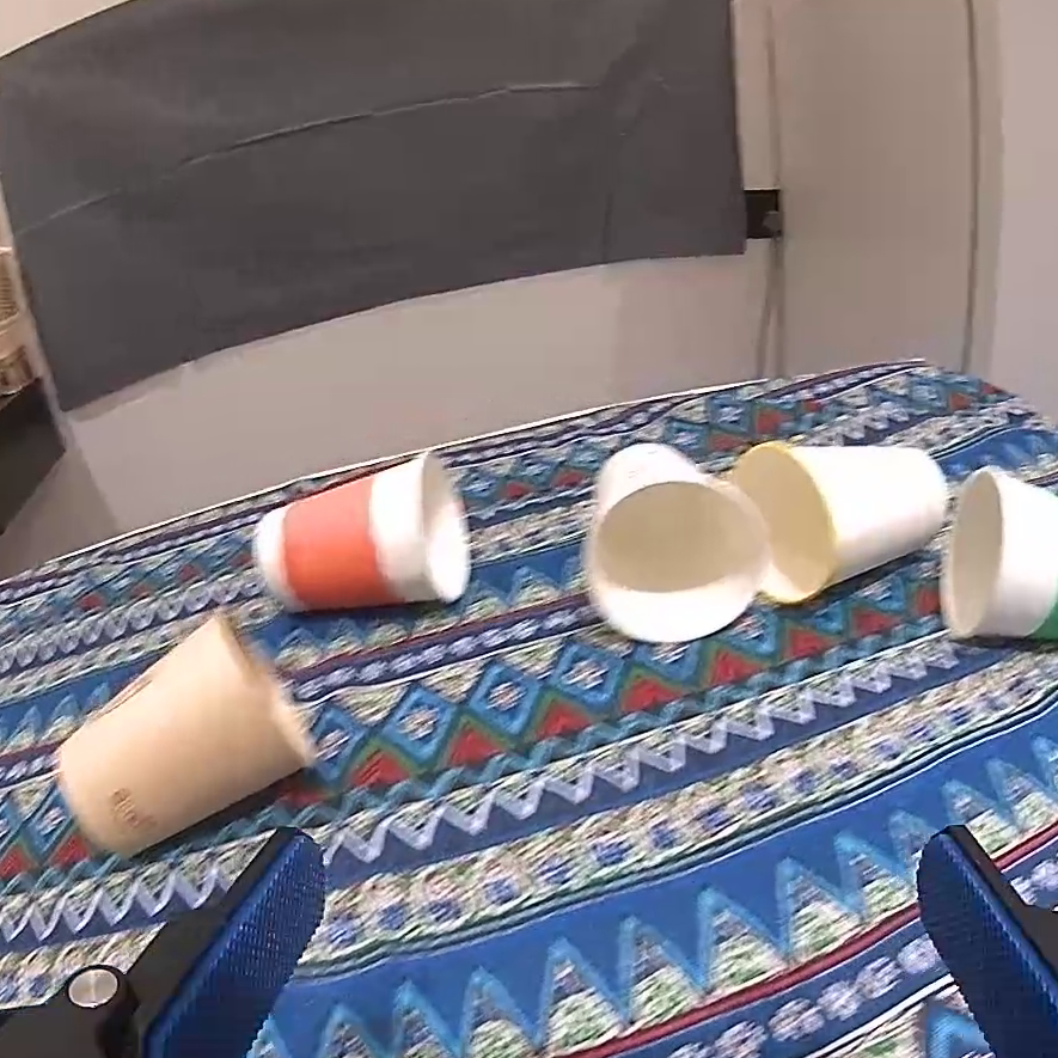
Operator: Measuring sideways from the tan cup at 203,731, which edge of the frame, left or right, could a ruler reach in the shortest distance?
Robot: Left.
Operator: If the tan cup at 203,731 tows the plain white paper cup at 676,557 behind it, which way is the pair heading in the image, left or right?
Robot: Left.
